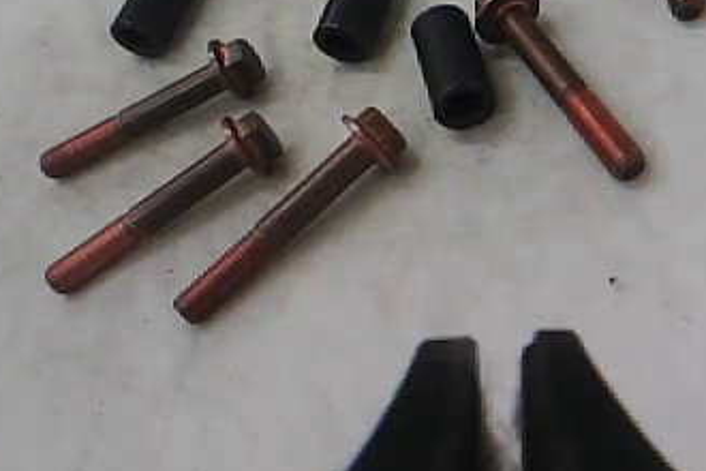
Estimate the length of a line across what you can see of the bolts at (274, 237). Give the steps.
Actual size ≈ 6.8 cm
Edge pixels: (190, 322), (390, 122)
Size in the image = √((390 − 190)² + (322 − 122)²) = 283 px
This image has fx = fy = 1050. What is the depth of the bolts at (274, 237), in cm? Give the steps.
Depth = focal length × actual size ÷ size in the image = 1050 × 6.8 ÷ 283 = 25.2 cm
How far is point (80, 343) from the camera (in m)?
0.262
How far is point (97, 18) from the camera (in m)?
0.333
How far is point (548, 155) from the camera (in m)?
0.255
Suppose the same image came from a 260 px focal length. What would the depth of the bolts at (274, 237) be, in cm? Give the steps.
Depth = focal length × actual size ÷ size in the image = 260 × 6.8 ÷ 283 = 6.2 cm
